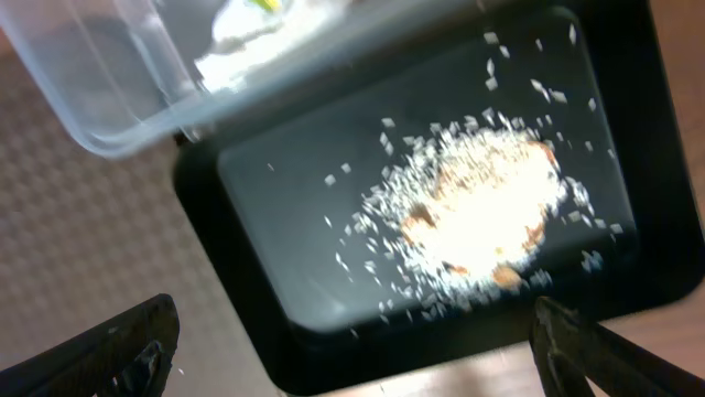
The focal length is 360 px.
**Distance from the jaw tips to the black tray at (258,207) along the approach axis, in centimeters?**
16.0 cm

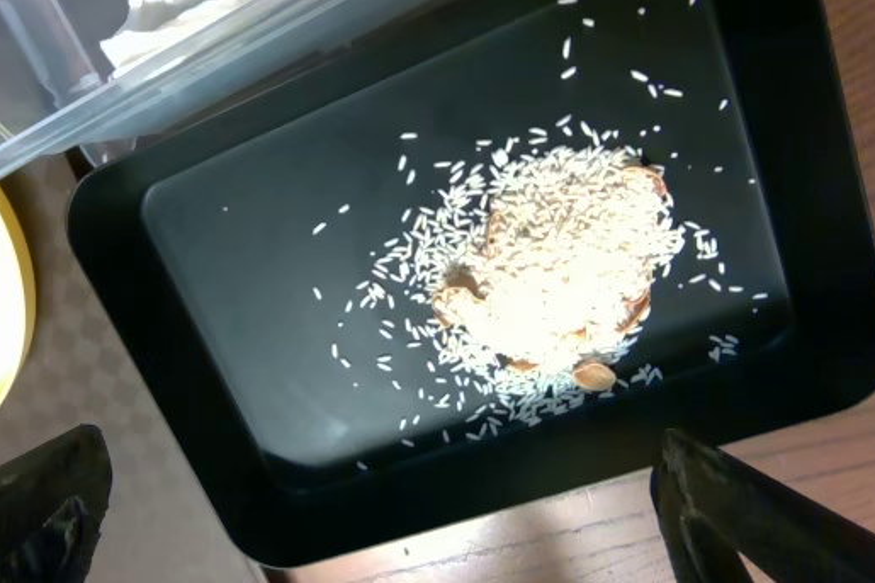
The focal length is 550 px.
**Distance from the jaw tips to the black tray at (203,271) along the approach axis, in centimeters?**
15.9 cm

